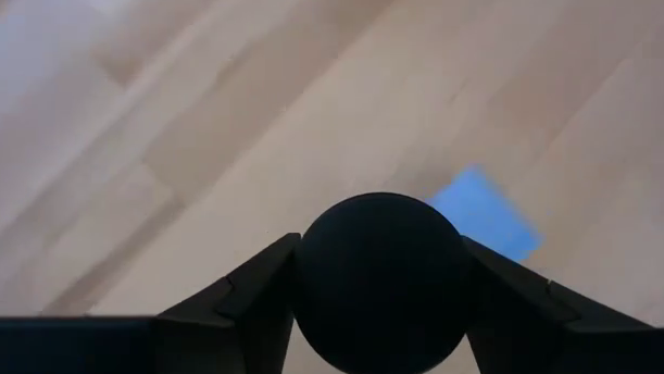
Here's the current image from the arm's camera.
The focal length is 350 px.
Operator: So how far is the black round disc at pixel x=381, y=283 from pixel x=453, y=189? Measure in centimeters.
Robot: 12.0 cm.
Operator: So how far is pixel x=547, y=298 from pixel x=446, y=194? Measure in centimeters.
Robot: 12.8 cm.
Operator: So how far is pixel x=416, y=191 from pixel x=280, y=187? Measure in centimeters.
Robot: 8.5 cm.
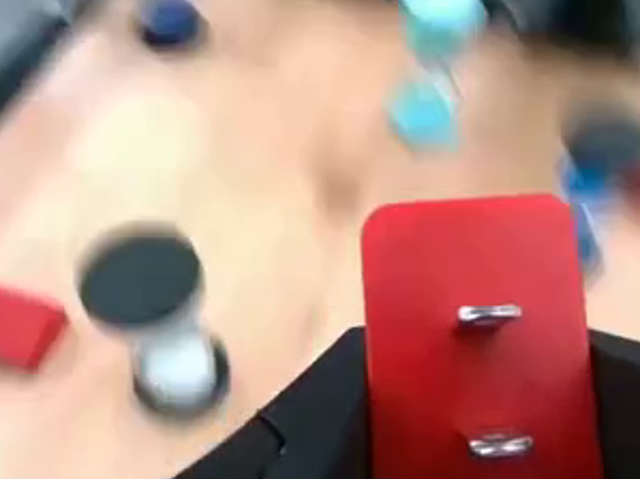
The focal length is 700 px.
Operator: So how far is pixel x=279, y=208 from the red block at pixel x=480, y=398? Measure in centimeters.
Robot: 34.5 cm.
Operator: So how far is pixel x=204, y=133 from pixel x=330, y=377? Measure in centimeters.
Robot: 38.9 cm.
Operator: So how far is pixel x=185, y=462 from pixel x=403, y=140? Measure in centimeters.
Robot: 23.7 cm.
